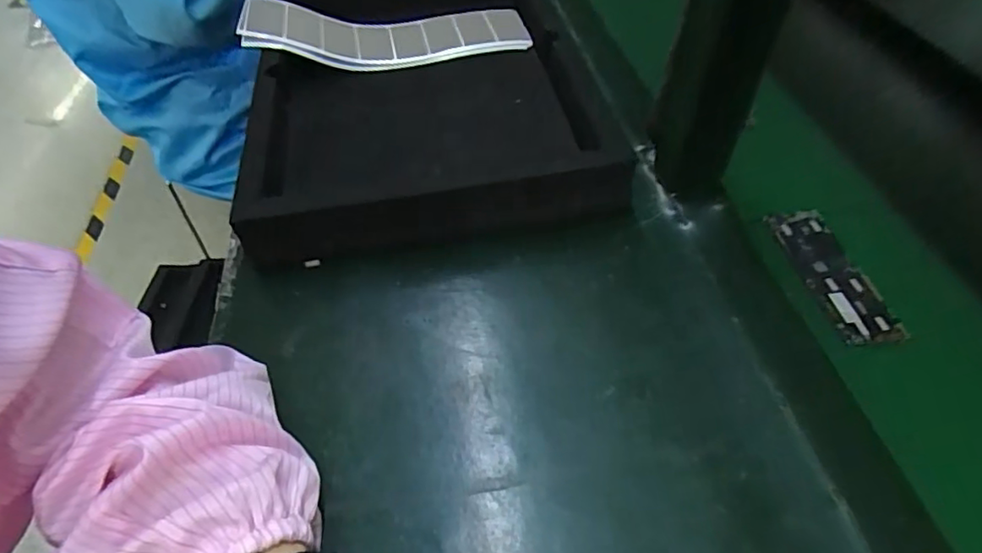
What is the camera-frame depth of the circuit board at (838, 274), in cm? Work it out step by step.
Edge pixels: (785, 214), (881, 343)
True size parallel to the image plane ≈ 11.5 cm
Size in pixels = √((881 - 785)² + (343 - 214)²) = 161 px
Focal length ≈ 560 px
Distance = focal length · true size / size in pixels = 560 · 11.5 / 161 = 40.0 cm
